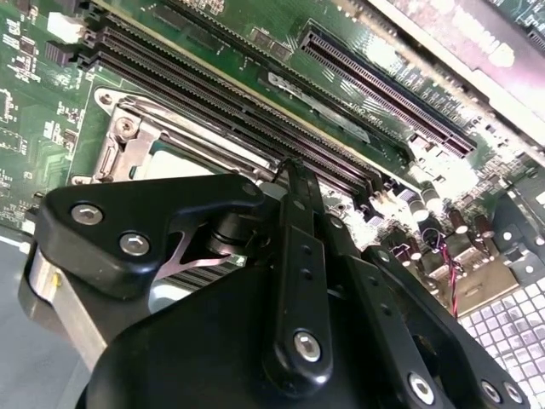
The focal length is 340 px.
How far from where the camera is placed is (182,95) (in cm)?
14.1

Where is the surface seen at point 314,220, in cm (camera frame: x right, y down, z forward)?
(1.6, 0.7, 12.8)

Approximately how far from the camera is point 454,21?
6.1cm

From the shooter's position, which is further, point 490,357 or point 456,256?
point 456,256

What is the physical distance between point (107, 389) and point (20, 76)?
148mm

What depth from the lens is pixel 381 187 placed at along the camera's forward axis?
163mm

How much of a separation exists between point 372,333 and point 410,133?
0.11 metres

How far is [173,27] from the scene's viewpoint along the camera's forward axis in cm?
10.6

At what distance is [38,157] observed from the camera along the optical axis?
0.558 feet

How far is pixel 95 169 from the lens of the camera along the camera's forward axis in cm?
17.0

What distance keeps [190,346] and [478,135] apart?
0.507 ft

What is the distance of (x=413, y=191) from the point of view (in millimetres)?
154

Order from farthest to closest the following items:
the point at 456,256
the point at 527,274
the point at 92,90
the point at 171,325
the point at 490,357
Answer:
the point at 456,256, the point at 527,274, the point at 92,90, the point at 490,357, the point at 171,325

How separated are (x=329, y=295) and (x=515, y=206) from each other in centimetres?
13.6

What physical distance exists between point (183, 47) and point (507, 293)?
0.19m

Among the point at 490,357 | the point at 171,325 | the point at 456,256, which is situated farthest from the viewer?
the point at 456,256

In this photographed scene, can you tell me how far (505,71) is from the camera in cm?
6.6

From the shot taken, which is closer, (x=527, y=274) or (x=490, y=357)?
(x=490, y=357)

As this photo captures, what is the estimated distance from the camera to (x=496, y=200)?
18.0 centimetres

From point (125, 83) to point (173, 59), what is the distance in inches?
0.99

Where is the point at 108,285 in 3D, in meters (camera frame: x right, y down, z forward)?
(-0.034, 0.017, 0.070)

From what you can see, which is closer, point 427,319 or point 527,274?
point 427,319

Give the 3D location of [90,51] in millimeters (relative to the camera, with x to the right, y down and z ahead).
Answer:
(-68, -56, 125)
